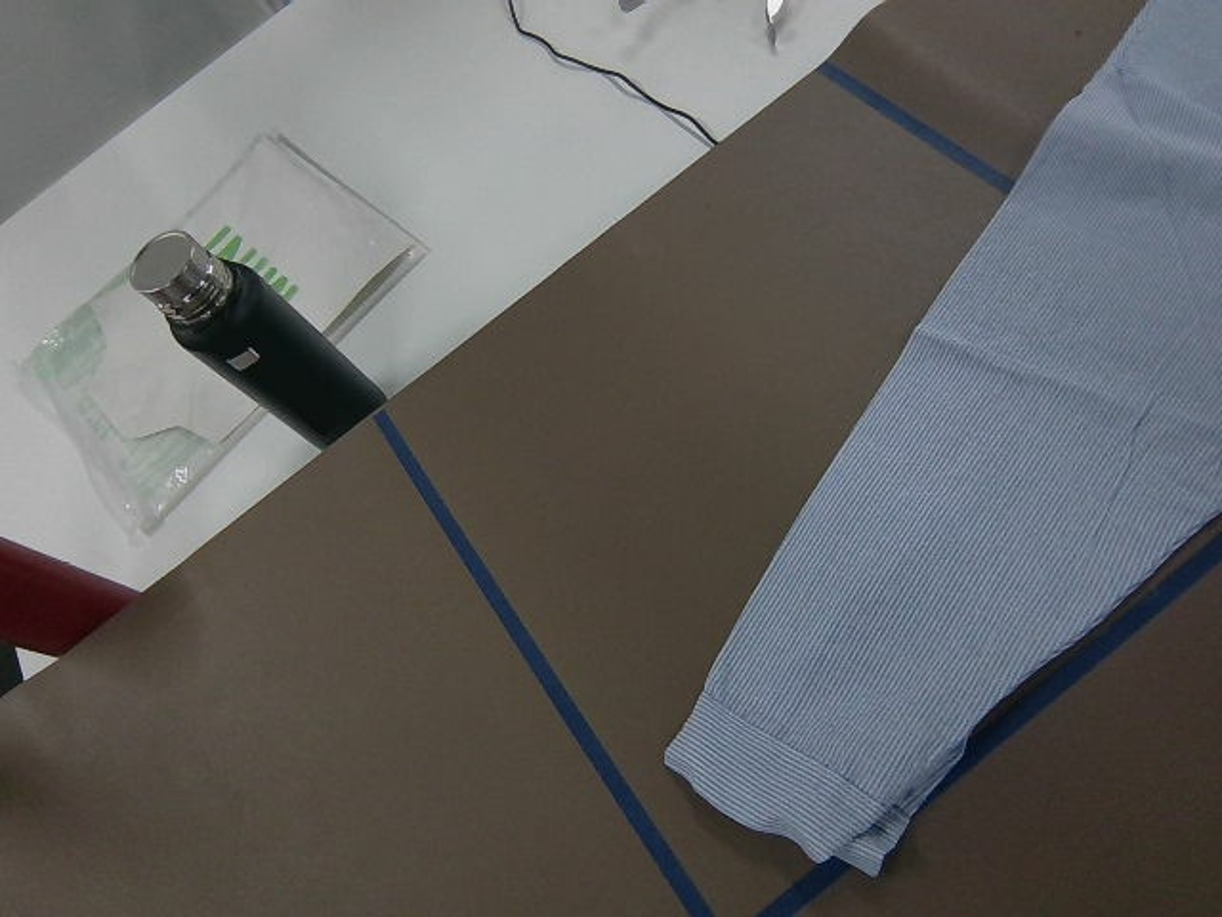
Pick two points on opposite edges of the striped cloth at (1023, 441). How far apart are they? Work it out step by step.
Real size ~ 17.0 cm
Endpoints: (901, 360), (1179, 545)
Apparent size = sqrt((1179 - 901)**2 + (545 - 360)**2) = 334 px
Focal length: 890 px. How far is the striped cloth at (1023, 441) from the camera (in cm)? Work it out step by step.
Depth = focal length * real size / apparent size = 890 * 17.0 / 334 = 45.3 cm
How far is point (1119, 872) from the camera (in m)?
0.39
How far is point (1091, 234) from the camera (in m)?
0.52
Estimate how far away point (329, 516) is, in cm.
59.3
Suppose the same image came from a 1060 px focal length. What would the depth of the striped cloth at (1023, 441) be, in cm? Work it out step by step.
Depth = focal length * real size / apparent size = 1060 * 17.0 / 334 = 54.0 cm
